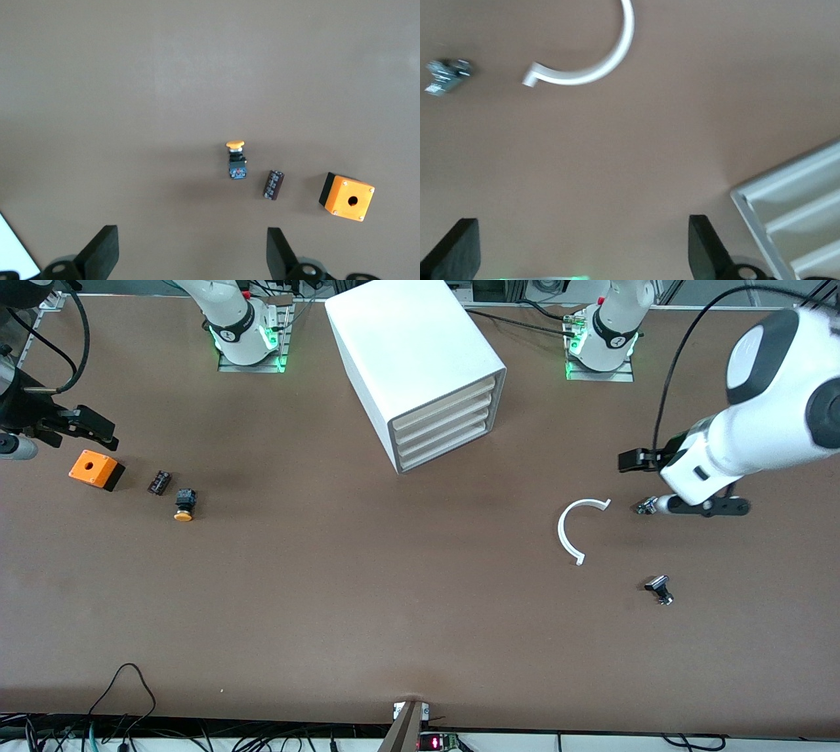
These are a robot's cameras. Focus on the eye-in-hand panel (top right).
1. In the wrist-mounted camera's picture, how far above or below the tool's aim does the curved strip at (627, 32) appear? Measure in m. Answer in a sentence.
Move 0.109 m up.
2. which way to nudge the arm for the curved strip at (627, 32), left or right
Tell me briefly.
My answer: right.
